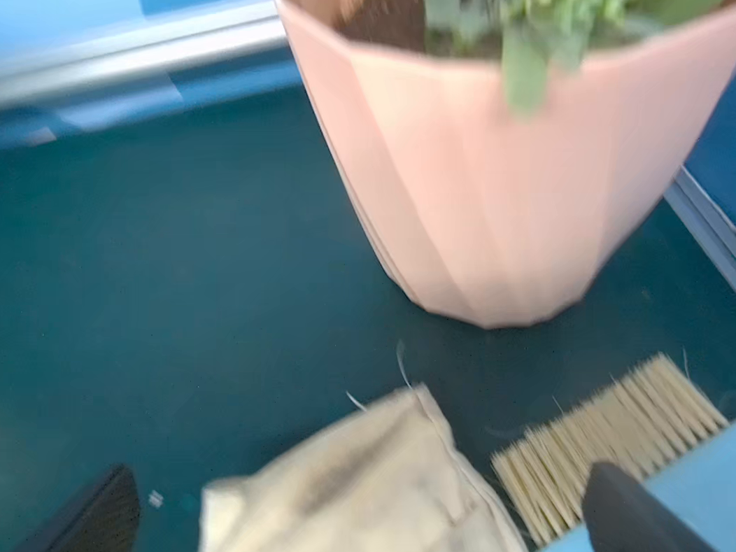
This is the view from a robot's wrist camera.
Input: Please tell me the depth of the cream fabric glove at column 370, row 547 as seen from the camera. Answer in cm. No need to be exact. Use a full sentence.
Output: The range from the camera to the cream fabric glove at column 370, row 547 is 23 centimetres.
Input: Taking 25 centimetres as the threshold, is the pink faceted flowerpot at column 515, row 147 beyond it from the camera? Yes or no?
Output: No.
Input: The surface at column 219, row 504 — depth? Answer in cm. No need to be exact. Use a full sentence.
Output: From where the picture was taken, the surface at column 219, row 504 is about 24 centimetres away.
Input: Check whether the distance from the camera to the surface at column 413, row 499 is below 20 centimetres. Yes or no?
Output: No.
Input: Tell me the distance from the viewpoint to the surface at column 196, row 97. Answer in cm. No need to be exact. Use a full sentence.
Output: The surface at column 196, row 97 is at a depth of 46 centimetres.
